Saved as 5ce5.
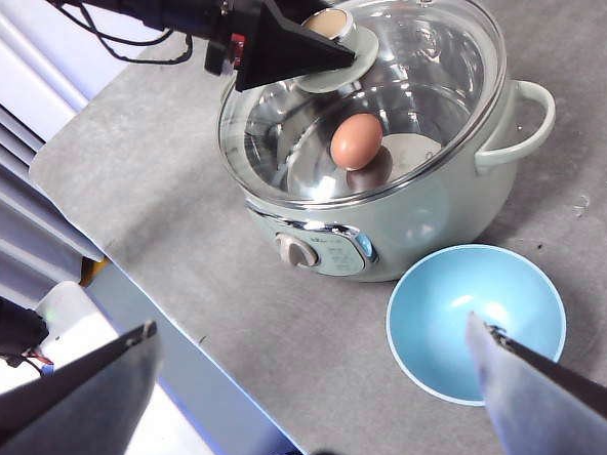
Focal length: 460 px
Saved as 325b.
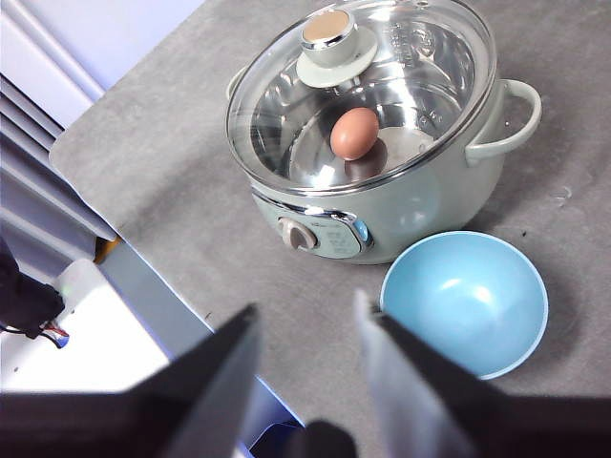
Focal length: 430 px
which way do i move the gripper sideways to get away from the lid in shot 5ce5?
left

